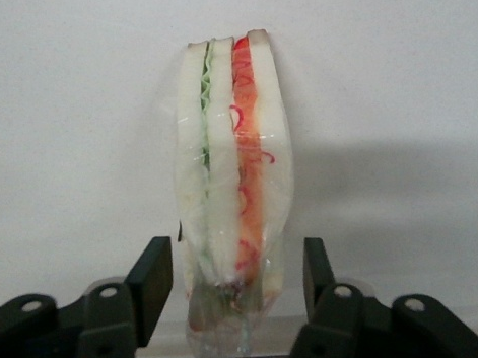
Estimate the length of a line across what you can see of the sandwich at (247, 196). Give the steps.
Physical size ≈ 4.6 cm
Edge pixels: (178, 201), (292, 194)
Size in the image = √((292 − 178)² + (201 − 194)²) = 114 px
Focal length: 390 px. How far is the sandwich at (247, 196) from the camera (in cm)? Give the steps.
Depth = focal length × physical size ÷ size in the image = 390 × 4.6 ÷ 114 = 15.7 cm
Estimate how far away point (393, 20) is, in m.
0.226
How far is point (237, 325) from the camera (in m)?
0.152
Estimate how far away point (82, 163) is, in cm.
23.3
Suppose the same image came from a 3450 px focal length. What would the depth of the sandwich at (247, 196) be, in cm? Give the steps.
Depth = focal length × physical size ÷ size in the image = 3450 × 4.6 ÷ 114 = 139.2 cm
